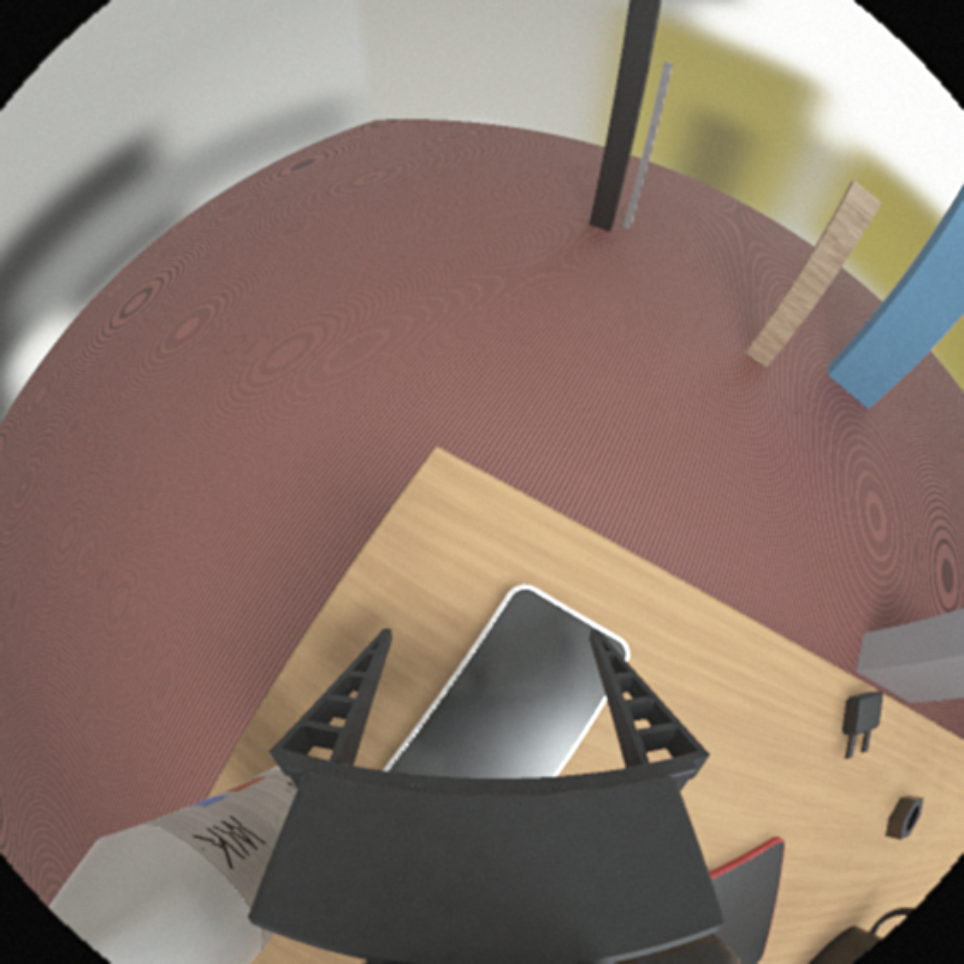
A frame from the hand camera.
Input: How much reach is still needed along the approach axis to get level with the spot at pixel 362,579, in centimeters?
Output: ~3.9 centimeters
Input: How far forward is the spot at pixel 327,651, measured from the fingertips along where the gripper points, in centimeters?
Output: ~1.3 centimeters
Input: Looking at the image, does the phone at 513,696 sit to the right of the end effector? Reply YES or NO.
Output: YES
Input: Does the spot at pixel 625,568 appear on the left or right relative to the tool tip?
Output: right
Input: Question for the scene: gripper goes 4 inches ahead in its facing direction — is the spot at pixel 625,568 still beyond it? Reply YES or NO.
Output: NO
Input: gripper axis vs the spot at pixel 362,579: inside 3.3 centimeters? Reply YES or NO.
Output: NO
